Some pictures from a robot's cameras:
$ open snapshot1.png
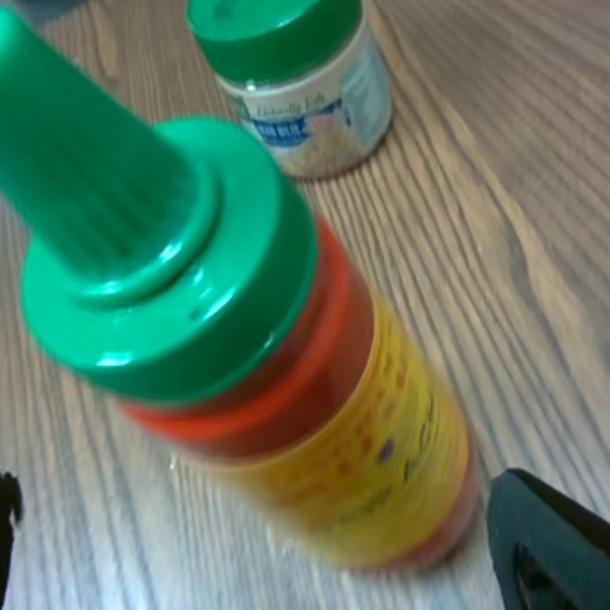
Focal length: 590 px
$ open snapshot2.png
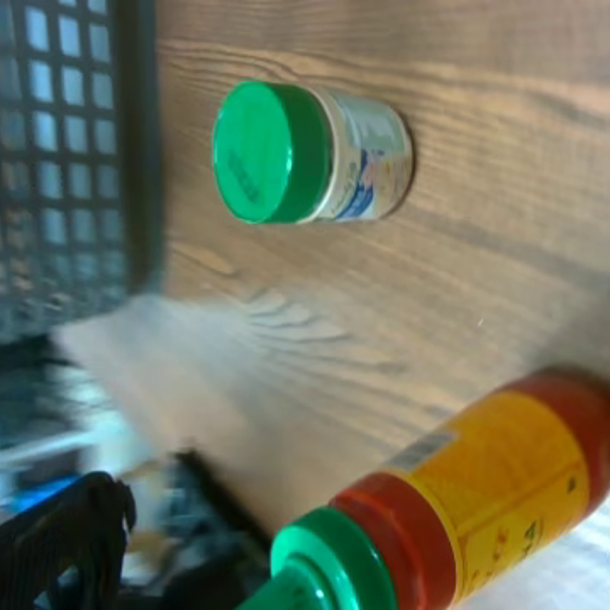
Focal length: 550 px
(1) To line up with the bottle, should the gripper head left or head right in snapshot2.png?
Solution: right
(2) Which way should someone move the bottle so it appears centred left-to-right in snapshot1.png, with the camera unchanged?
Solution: right
